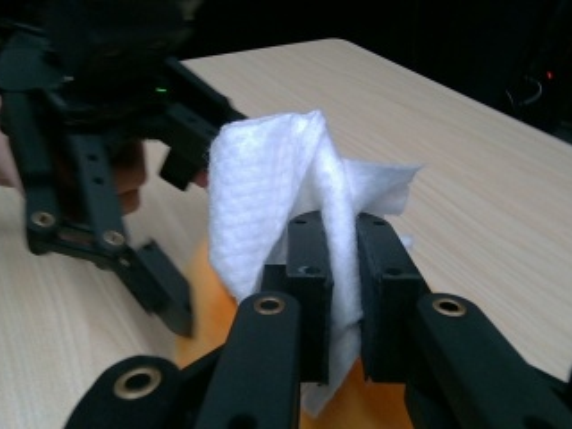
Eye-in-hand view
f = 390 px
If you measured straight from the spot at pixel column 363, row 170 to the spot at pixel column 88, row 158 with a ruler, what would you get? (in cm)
10.8 cm.
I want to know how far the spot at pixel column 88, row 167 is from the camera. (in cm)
15.0 cm.
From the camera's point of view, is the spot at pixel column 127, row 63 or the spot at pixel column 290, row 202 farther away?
The spot at pixel column 127, row 63.
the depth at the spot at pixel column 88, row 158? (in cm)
15.3 cm.
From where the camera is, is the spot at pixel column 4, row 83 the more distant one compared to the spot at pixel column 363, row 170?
Yes.
